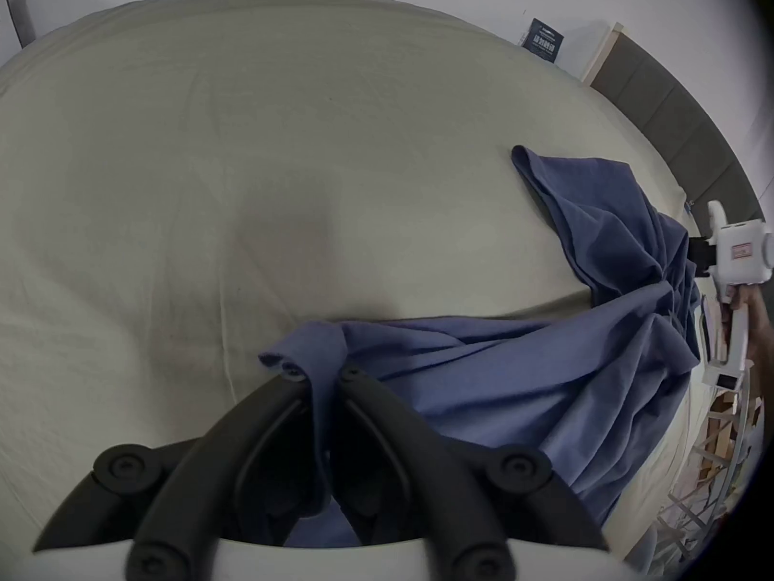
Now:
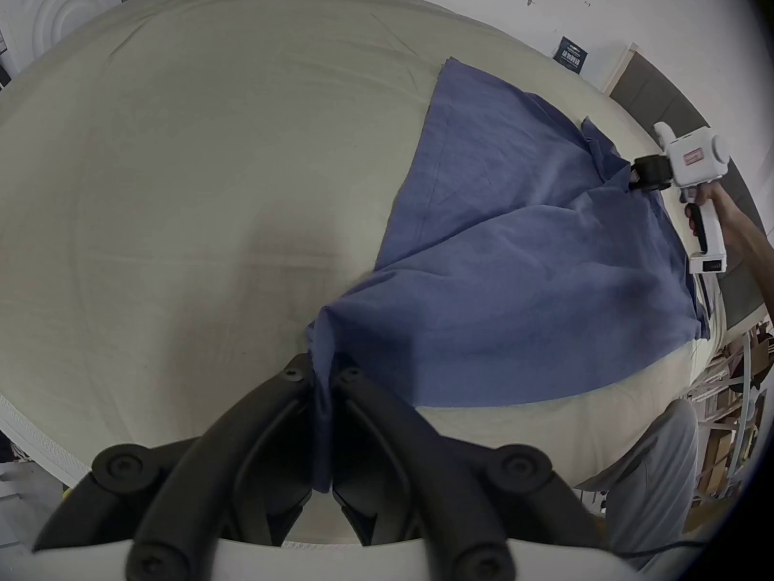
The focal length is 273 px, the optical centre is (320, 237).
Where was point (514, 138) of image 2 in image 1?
hidden
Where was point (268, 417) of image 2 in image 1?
on the gripper
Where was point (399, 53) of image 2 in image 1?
[176, 138]
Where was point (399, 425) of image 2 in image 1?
on the gripper
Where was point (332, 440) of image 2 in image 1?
on the gripper
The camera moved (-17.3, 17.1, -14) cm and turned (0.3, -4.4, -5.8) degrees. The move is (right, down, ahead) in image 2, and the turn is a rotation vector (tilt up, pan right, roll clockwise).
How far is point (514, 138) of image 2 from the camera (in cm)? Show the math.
In image 1: hidden, so can't triangulate
Depth ≈ 21.6 cm
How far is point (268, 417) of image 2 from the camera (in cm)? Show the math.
In image 1: it moves with the camera, so can't triangulate
Depth ≈ 6.5 cm
